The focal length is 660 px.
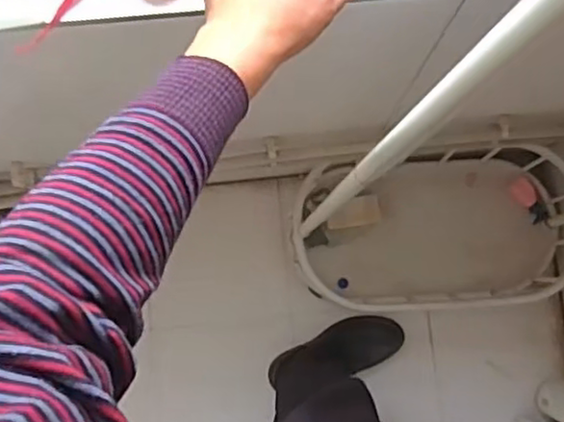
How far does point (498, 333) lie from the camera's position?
1.433 meters

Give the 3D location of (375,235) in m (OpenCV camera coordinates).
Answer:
(0.212, 0.054, 1.461)

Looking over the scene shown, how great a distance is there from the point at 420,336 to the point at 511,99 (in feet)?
1.990

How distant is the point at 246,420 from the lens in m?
1.493

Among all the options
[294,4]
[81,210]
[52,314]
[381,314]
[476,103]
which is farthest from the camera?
[381,314]

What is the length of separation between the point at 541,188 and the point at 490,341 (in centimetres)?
36.1

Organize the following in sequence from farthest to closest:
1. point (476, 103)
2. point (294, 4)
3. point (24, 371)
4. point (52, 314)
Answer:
point (476, 103), point (294, 4), point (52, 314), point (24, 371)

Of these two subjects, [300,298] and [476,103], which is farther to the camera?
[300,298]

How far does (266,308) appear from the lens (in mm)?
1510

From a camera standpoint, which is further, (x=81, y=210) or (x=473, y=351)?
(x=473, y=351)

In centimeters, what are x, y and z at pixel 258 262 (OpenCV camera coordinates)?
(-5.1, 11.8, 150.9)

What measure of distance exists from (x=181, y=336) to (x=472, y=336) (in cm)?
65.1

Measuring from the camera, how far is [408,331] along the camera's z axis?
1.452 m

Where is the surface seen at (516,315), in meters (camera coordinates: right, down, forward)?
(0.518, 0.231, 1.421)

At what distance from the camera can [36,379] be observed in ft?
0.888

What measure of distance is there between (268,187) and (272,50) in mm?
1060

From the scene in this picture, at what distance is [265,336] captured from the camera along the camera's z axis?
1509mm

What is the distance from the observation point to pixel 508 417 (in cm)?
143.2

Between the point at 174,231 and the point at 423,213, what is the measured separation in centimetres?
114.4

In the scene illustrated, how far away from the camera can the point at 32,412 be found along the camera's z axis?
25.6cm

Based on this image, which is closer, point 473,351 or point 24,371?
point 24,371

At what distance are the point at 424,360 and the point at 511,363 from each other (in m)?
0.190

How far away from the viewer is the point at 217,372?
150.7 cm
